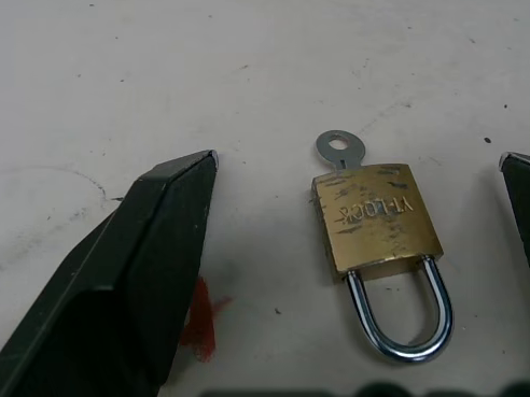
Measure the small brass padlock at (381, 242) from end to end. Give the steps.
Real size ≈ 5.6 cm
Endpoints: (344, 131), (421, 361)
Size in pixels = √((421 − 344)² + (361 − 131)²) = 243 px
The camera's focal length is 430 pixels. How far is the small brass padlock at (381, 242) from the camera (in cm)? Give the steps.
Distance from the camera = focal length × real size ÷ size in pixels = 430 × 5.6 ÷ 243 = 9.9 cm
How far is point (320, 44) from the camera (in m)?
0.132
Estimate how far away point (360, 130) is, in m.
0.114
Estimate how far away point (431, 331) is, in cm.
8.4
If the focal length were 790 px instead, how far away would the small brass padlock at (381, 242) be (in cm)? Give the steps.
Distance from the camera = focal length × real size ÷ size in pixels = 790 × 5.6 ÷ 243 = 18.2 cm
